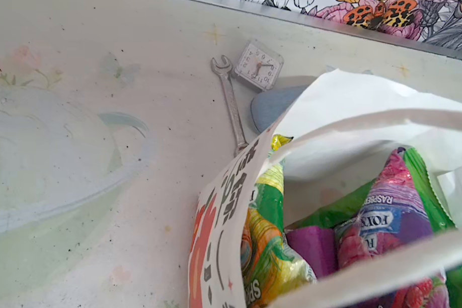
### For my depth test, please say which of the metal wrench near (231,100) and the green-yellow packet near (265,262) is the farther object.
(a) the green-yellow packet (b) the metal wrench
b

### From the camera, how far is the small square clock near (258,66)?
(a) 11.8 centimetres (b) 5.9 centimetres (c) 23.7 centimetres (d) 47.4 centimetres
d

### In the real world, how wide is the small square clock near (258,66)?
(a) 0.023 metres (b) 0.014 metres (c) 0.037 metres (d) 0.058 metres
d

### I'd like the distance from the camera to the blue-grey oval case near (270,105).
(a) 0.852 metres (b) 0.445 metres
b

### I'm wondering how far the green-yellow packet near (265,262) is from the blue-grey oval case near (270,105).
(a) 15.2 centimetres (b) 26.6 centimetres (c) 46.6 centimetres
b

